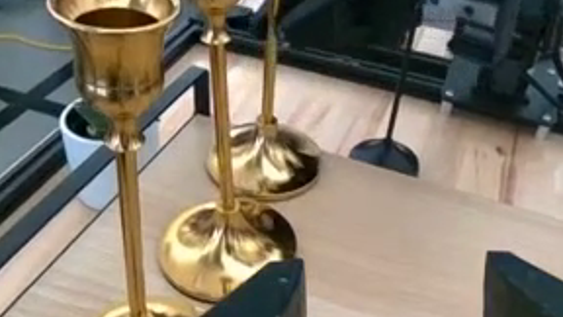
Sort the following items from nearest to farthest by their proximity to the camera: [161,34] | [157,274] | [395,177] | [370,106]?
[161,34], [157,274], [395,177], [370,106]

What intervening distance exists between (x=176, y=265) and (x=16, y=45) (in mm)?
2350

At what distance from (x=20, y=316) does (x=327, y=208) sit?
15.5 cm

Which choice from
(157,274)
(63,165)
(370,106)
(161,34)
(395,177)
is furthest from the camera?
(370,106)

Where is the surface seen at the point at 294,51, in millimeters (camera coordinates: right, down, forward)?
(17, -122, 736)

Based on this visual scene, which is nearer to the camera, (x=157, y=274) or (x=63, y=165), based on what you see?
(x=157, y=274)

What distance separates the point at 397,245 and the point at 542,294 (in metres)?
0.242

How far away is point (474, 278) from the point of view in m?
0.305

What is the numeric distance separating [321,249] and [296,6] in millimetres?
122

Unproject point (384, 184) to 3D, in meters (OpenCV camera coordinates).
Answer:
(0.060, 0.015, 0.360)

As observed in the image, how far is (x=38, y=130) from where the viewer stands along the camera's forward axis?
2.035 metres

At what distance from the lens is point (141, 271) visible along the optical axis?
23.2 cm

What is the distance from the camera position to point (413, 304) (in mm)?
292

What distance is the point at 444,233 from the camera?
1.080ft

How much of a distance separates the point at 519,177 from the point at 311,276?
373mm

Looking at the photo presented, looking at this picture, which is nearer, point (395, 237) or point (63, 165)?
point (395, 237)

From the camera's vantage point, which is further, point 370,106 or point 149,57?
point 370,106

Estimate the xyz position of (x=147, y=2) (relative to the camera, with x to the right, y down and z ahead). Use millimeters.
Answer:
(-35, -41, 174)

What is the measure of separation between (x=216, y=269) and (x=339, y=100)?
43.0cm

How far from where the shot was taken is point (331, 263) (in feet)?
1.018

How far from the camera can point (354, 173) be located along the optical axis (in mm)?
366

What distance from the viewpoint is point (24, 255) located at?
1.003ft

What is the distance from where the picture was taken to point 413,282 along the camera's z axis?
303 mm
